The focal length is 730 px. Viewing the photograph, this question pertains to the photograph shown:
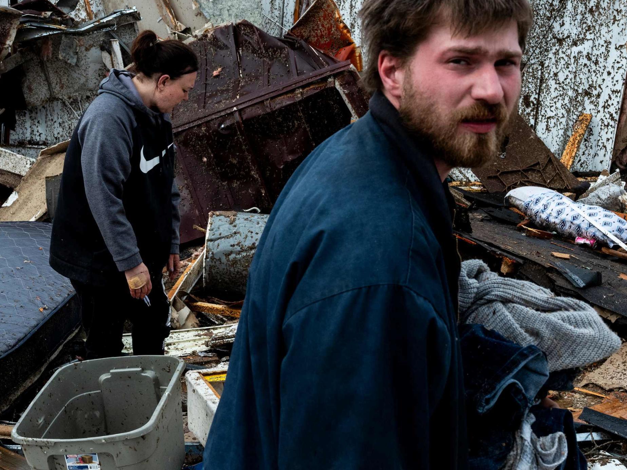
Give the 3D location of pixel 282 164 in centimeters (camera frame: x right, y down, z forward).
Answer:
(-25, -55, 575)

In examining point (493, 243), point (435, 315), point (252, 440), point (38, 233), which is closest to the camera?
point (435, 315)

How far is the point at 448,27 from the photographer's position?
3.77ft

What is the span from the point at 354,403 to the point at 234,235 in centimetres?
401

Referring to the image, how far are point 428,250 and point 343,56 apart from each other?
5.89 meters

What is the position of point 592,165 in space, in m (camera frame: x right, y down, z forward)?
(2.91, -0.72, 7.94)

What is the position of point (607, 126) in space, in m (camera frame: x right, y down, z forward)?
(3.03, -1.11, 7.89)

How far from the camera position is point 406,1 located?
1.18m

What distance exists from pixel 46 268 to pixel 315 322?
3.45 meters

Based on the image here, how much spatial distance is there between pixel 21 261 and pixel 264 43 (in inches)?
114

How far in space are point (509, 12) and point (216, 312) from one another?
156 inches

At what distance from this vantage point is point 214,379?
3444 mm

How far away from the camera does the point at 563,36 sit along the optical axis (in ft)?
25.7

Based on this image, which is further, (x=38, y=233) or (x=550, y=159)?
(x=550, y=159)

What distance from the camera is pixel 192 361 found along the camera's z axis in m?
4.17

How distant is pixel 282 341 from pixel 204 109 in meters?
5.00

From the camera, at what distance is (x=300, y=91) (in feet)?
18.8

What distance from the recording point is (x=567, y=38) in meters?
7.81

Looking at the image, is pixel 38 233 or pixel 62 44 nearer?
pixel 38 233

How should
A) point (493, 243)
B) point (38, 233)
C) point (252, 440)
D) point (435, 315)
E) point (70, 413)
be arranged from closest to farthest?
point (435, 315)
point (252, 440)
point (70, 413)
point (38, 233)
point (493, 243)

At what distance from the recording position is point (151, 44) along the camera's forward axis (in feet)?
10.1

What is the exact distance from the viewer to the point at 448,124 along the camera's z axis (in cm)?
114

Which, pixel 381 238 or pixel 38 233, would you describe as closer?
pixel 381 238
